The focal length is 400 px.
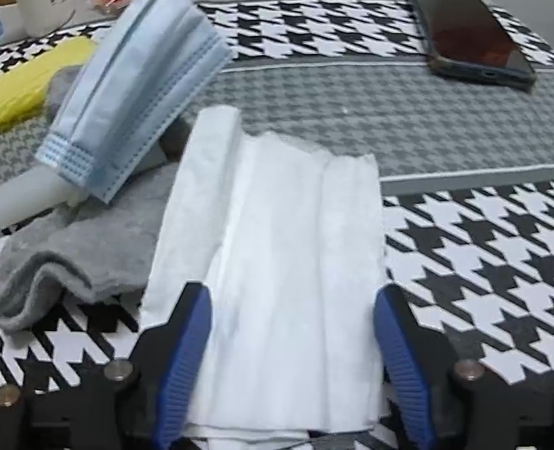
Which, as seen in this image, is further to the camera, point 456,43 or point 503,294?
point 456,43

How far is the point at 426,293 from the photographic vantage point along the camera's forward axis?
0.131 metres

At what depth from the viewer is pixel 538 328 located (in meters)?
0.118

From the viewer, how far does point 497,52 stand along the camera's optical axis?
0.225 m

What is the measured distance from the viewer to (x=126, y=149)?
144 millimetres

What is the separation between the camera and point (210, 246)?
0.432 feet

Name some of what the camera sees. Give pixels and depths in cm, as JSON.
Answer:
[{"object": "dark phone", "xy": [475, 35], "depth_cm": 24.0}, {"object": "white folded tissue sheet", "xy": [284, 256], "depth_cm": 13.2}]

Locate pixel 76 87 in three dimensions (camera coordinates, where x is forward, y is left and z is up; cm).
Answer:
(12.7, 7.4, 4.9)

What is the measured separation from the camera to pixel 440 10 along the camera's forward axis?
0.883 feet

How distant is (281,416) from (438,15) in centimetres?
29.6

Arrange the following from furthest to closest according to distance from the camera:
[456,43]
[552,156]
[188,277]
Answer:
[456,43] > [552,156] > [188,277]

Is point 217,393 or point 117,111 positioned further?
point 117,111

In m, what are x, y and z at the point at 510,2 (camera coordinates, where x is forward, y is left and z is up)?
(1.090, -0.847, 0.789)

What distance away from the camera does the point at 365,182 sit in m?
0.156

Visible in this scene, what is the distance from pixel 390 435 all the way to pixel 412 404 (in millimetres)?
31

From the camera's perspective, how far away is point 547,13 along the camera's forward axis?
110.5cm

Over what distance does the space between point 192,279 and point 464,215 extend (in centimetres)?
11.0

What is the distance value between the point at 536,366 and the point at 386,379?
0.181ft
